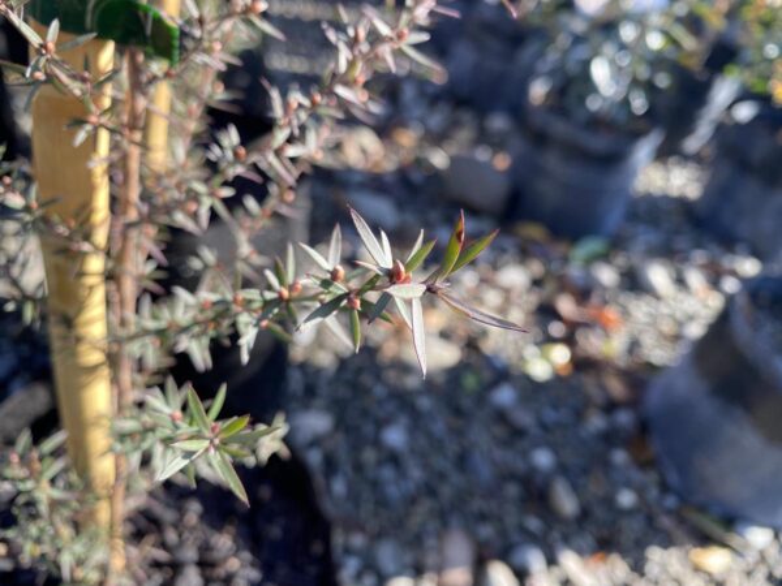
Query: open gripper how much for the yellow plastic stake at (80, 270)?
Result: 1.8cm.
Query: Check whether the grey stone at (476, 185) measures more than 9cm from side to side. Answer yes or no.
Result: No.
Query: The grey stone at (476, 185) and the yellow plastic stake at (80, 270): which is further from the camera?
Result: The grey stone.
